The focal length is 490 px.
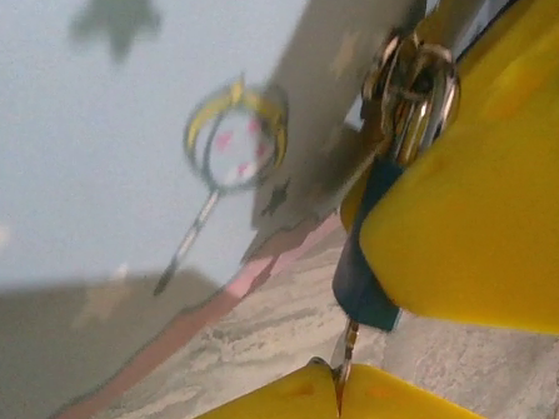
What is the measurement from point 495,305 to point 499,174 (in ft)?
0.07

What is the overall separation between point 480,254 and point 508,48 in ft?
0.14

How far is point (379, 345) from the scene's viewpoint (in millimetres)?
199

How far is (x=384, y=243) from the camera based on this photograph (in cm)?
7.5

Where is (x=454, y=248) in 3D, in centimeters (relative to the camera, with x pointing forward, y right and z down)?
(6.7, 2.5, 0.5)

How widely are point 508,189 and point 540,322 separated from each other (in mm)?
20

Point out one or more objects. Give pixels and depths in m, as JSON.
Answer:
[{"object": "key", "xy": [367, 282], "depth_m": 0.081}]

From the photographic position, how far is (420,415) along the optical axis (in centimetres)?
6.9

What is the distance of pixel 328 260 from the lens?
201mm

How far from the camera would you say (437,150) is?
0.220ft

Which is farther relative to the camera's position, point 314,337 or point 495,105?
point 314,337

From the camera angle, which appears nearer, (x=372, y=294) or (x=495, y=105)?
(x=495, y=105)

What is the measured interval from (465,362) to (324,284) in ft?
0.29

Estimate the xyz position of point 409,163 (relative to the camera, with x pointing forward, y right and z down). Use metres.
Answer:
(0.077, 0.021, -0.007)

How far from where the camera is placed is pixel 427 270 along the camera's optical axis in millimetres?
72

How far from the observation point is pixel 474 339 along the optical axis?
9.31 inches

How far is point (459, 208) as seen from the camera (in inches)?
2.51

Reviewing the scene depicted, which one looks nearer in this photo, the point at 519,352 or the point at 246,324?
the point at 246,324
